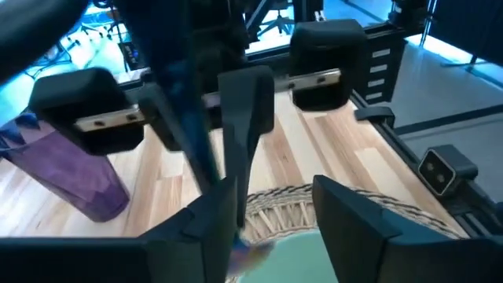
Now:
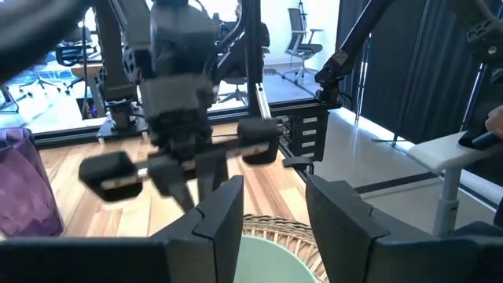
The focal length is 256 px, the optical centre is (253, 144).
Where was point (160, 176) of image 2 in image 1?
moved
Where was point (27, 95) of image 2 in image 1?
[75, 43]
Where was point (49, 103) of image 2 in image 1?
[95, 49]
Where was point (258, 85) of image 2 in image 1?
[318, 12]
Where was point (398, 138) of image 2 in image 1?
[477, 61]
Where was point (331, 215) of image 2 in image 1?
on the gripper
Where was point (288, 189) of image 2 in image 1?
[366, 150]
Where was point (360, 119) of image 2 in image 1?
[428, 39]
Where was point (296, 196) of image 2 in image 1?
[377, 159]
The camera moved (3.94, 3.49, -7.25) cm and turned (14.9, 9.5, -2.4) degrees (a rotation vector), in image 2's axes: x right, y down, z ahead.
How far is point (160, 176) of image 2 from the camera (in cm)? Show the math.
Match in image 1: it moved, so can't triangulate
Depth ≈ 23.7 cm
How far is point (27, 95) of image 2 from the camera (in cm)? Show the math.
Match in image 1: (75, 43)
Lens distortion: small
With the camera's turn undone = (75, 43) rotated by (-14.9, -9.5, 2.4) degrees = (24, 97)
Disparity in x = 24 - 27 = -3 px, too small to triangulate
Depth ≈ 402.5 cm
